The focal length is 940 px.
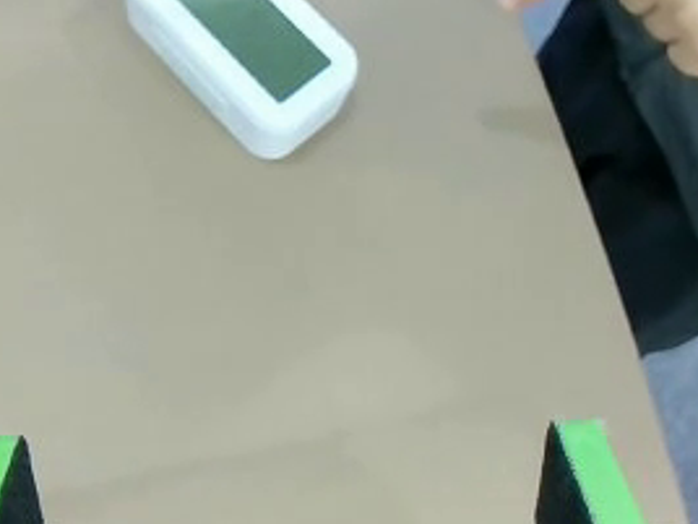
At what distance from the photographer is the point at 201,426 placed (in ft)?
1.58

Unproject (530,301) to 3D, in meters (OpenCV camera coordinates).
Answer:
(0.103, 0.023, 0.534)

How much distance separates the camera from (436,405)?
1.665 ft

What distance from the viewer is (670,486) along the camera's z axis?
0.52 meters

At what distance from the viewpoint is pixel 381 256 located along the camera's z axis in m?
0.53

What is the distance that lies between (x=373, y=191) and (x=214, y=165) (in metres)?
0.09

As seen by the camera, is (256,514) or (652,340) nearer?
(256,514)

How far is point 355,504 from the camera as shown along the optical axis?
486 millimetres

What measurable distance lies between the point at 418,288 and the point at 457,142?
3.64 inches

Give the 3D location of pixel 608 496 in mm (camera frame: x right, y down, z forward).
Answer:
(34, 31, 120)

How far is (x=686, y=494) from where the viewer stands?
148.4 cm

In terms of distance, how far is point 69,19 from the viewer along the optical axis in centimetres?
53.0

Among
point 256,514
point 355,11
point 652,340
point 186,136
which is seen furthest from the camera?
point 652,340

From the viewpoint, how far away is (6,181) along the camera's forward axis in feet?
1.63

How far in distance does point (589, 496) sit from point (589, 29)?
2.355 ft

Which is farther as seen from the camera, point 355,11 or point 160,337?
point 355,11

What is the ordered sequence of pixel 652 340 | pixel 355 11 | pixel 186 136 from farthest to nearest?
1. pixel 652 340
2. pixel 355 11
3. pixel 186 136

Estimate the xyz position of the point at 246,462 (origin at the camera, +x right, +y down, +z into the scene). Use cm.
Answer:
(-5.2, 10.4, 48.2)

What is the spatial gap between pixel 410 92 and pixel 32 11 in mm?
230

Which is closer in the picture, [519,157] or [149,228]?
[149,228]

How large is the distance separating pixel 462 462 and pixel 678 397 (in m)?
1.14

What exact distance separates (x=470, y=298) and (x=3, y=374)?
255 mm

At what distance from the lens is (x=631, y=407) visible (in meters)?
0.53
